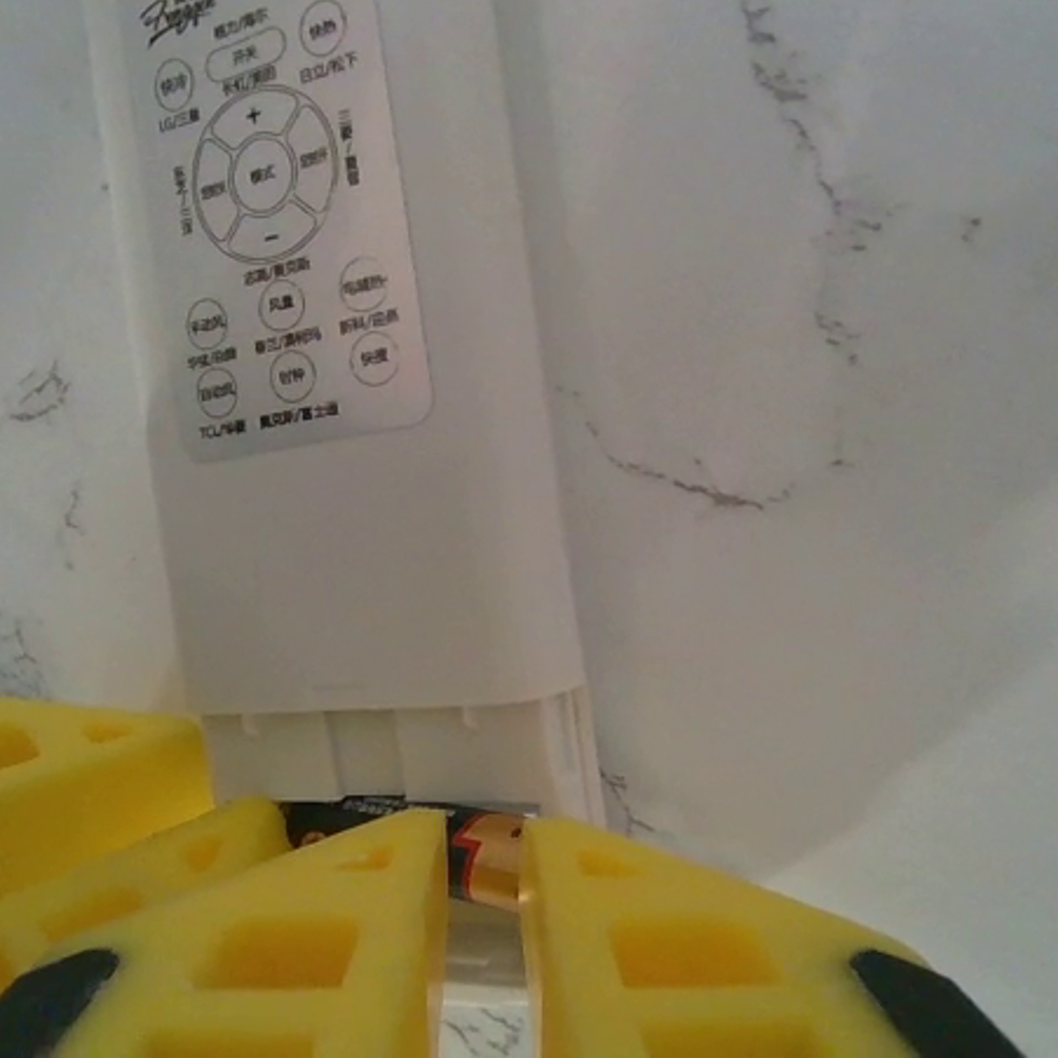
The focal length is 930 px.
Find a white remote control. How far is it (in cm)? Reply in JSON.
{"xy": [303, 85], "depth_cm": 10.7}
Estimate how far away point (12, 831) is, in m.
0.115
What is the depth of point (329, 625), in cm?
11.0
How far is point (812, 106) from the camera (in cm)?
10.3
